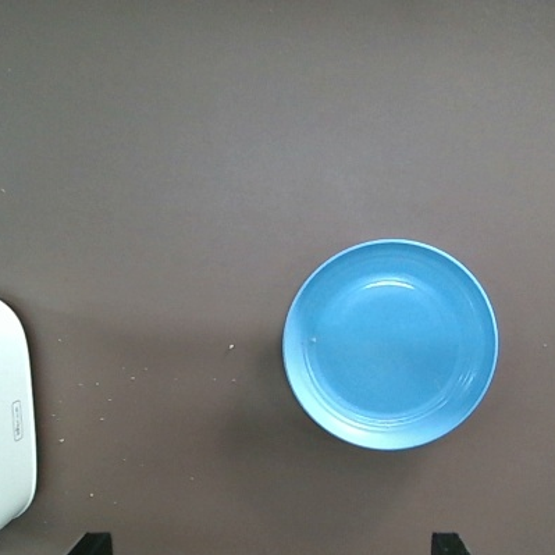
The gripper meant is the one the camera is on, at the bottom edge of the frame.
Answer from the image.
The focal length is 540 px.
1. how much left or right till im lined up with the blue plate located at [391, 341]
9.0 centimetres right
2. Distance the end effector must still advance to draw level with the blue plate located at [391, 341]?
35.5 centimetres
